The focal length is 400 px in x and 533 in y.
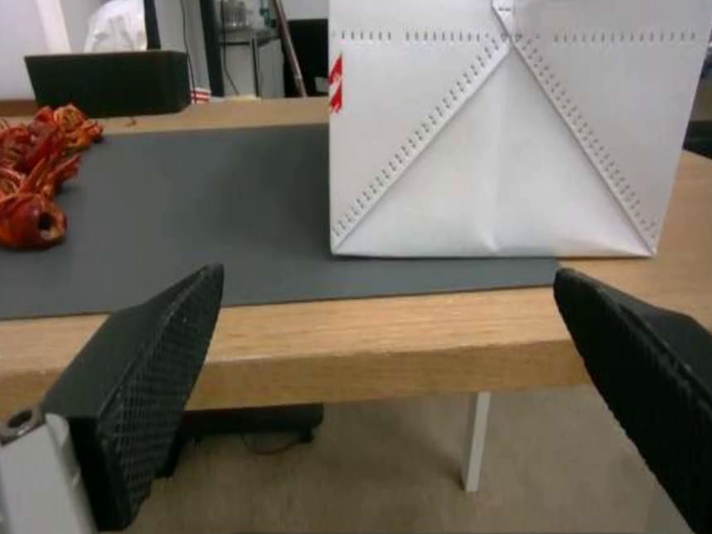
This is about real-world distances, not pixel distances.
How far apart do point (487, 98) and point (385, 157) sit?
0.202 feet

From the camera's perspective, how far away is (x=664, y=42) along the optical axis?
0.21 metres

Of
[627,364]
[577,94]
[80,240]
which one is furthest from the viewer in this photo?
[80,240]

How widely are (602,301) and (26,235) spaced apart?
1.101 ft

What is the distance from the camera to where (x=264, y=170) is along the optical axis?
0.41 m

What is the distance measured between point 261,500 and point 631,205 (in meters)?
1.13

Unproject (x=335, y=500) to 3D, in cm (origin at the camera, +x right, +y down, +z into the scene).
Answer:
(-5.8, 49.7, 114.6)

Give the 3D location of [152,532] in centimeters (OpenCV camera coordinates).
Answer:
(-53.8, 52.9, 106.5)

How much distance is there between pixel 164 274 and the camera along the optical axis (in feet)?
0.82

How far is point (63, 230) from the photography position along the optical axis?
0.29 metres

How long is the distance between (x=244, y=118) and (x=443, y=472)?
973 mm

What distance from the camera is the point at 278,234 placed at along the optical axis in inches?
11.50

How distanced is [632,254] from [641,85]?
7.8 centimetres

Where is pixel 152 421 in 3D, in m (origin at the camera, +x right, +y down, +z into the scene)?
(-0.040, 0.023, 0.079)

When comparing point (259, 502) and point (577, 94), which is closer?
point (577, 94)

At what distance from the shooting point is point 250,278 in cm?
24.4

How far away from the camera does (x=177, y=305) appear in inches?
3.57

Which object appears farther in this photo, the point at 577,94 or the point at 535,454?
the point at 535,454

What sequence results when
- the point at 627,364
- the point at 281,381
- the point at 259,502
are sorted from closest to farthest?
the point at 627,364, the point at 281,381, the point at 259,502

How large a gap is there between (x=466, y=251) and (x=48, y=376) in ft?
0.74

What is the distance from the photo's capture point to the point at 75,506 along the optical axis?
0.06m

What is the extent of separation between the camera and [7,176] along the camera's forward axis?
1.055 feet

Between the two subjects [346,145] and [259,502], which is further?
[259,502]
